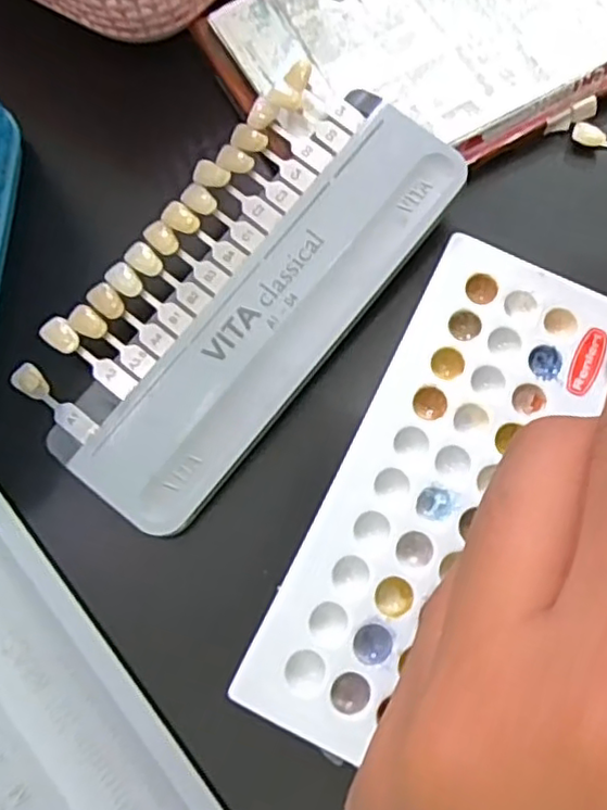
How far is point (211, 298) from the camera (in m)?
0.20
